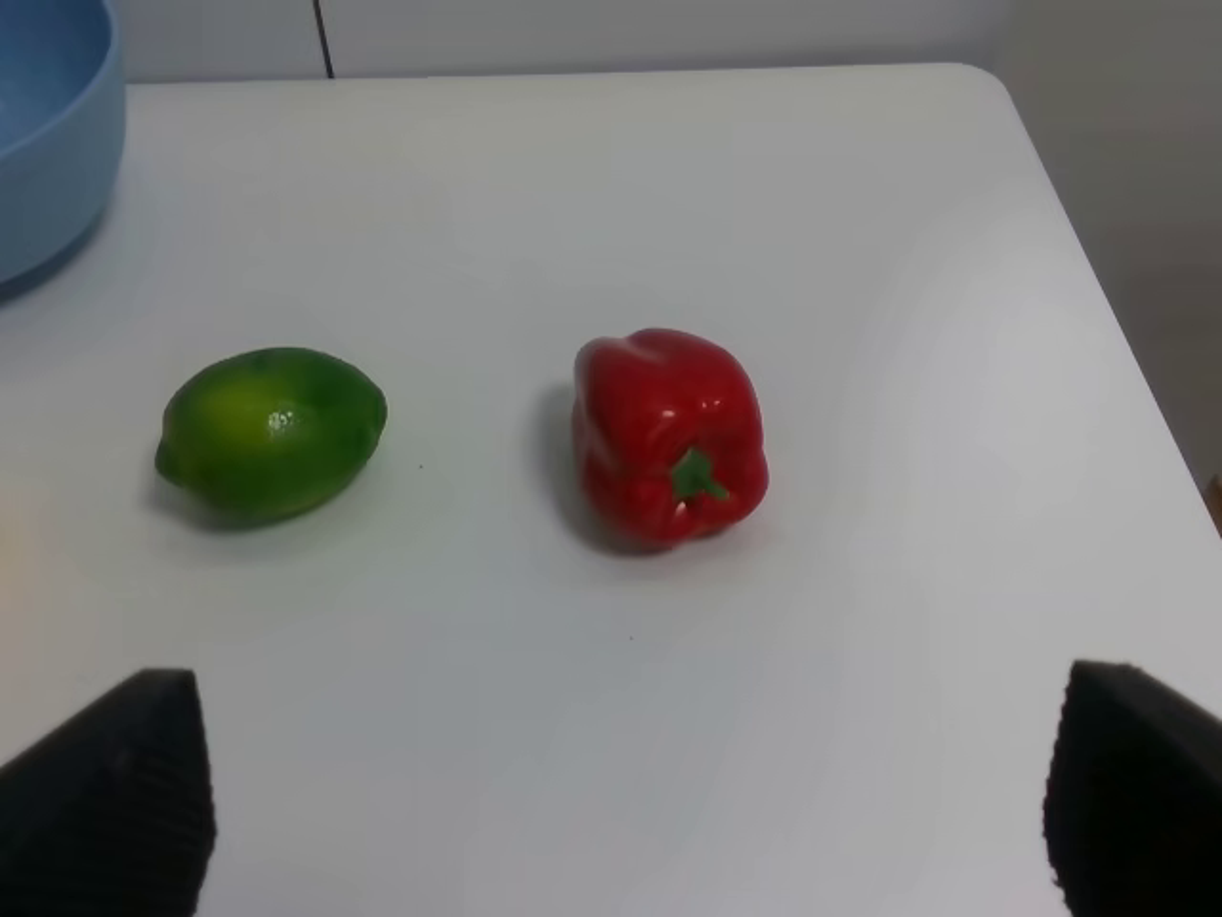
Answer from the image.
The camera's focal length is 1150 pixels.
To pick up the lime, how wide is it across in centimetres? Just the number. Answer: 7.5
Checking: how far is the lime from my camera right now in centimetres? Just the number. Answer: 41.8
